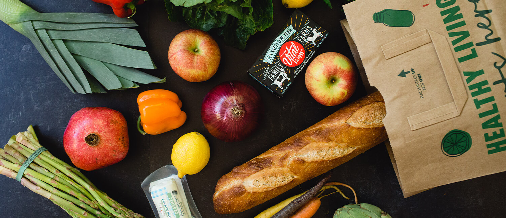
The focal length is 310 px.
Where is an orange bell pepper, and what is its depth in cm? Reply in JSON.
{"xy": [159, 112], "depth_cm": 45.7}
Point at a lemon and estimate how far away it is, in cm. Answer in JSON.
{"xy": [190, 154], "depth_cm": 45.7}
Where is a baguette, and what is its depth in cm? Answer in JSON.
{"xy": [303, 156], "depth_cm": 44.4}
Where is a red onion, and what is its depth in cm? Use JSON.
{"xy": [231, 111], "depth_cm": 44.6}
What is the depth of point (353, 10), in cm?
40.0
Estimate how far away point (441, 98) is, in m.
0.38
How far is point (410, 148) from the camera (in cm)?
39.1
